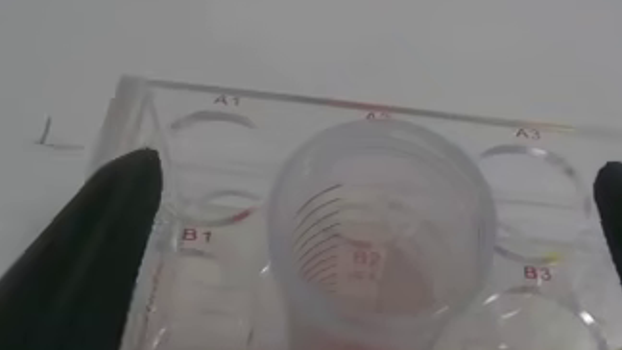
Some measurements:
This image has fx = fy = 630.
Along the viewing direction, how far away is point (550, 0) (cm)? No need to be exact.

28 cm

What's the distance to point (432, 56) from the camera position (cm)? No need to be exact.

26 cm

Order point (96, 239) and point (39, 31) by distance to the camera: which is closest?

point (96, 239)

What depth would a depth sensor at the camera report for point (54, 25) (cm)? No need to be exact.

26 cm

